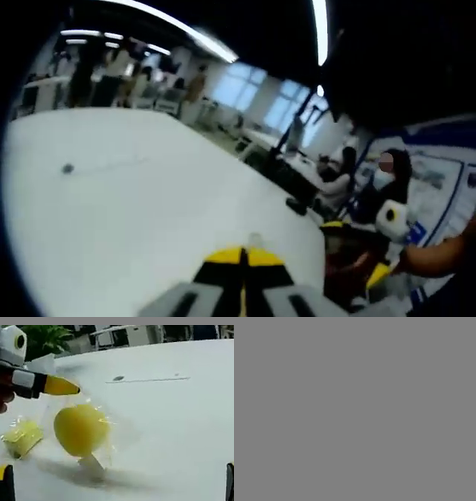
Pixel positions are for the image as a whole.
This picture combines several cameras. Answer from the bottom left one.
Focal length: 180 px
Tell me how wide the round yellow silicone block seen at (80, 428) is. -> Close to 3.2 inches.
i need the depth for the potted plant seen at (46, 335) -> Maybe 31.5 inches.
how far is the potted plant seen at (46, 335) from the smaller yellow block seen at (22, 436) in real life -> Roughly 23.6 inches.
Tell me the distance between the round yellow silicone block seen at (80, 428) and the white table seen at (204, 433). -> Approximately 8.8 inches.
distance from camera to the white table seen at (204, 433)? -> Roughly 11.9 inches.
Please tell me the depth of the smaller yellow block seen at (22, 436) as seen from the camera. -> The smaller yellow block seen at (22, 436) sits about 13.7 inches away.
